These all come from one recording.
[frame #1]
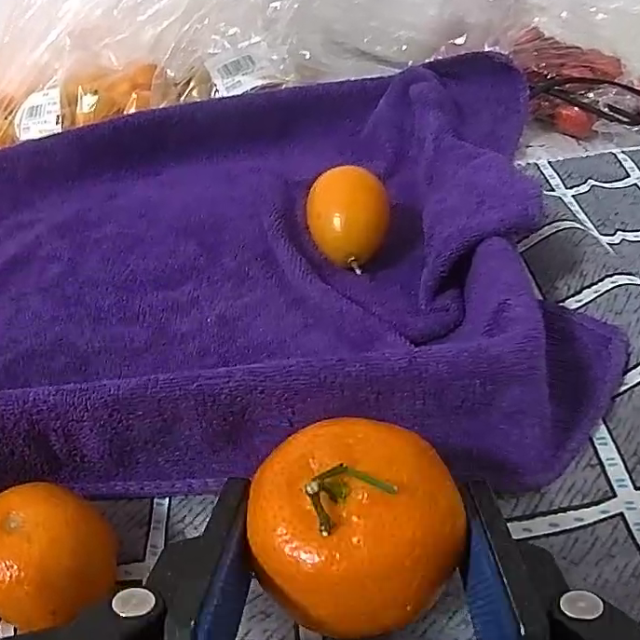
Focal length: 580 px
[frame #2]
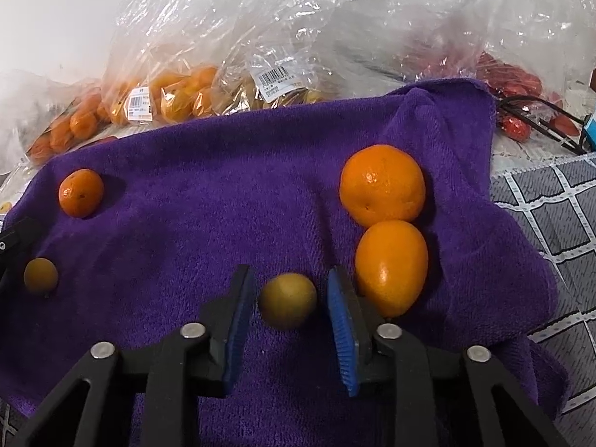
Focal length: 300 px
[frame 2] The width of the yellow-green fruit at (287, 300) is 0.025 meters.
